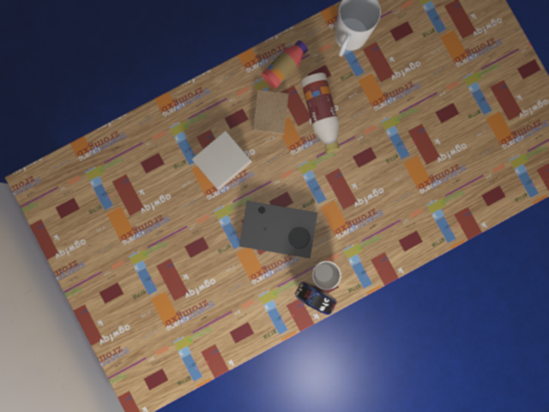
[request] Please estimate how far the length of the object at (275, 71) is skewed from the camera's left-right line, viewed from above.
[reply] 46 deg.
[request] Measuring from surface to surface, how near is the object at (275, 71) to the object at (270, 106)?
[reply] 0.007 m.
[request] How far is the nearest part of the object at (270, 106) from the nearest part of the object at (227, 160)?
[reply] 0.047 m.
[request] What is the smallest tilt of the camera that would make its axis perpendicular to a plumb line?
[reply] 88 deg.
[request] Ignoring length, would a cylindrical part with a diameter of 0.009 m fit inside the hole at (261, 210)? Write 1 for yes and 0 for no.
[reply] 1
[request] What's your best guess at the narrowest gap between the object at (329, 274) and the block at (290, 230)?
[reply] 0.018 m.
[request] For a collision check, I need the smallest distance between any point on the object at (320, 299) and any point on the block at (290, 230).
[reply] 0.049 m.
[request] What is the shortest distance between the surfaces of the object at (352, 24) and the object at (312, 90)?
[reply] 0.048 m.
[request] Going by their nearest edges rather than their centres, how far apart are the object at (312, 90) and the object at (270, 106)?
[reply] 0.032 m.
